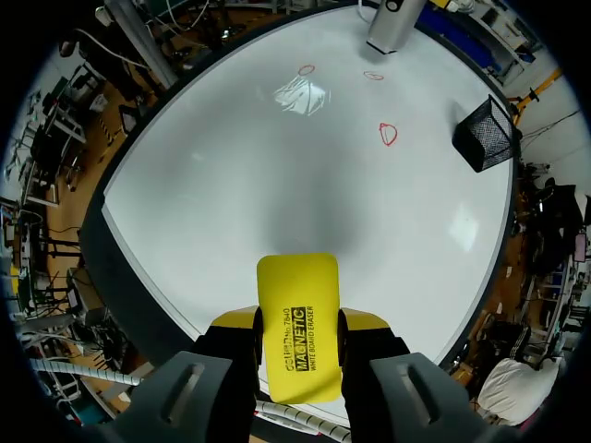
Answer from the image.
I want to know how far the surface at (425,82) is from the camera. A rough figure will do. 9 inches
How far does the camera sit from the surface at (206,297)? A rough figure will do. 7 inches
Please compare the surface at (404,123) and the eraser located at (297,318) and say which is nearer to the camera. the eraser located at (297,318)
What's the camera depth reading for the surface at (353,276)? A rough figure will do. 8 inches
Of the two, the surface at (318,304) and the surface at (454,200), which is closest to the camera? the surface at (318,304)
